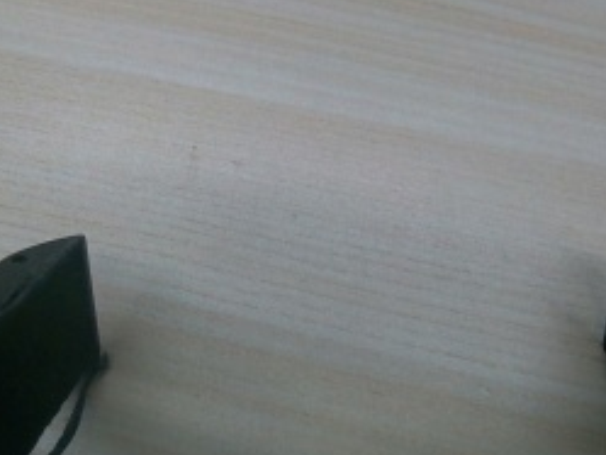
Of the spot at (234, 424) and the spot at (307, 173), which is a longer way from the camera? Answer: the spot at (307, 173)
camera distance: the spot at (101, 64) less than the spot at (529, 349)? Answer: no
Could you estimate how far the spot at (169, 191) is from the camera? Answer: about 11.2 cm
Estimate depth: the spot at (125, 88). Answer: about 12.5 cm
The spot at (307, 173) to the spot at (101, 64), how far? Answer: about 6.0 cm
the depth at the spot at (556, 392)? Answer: about 9.3 cm
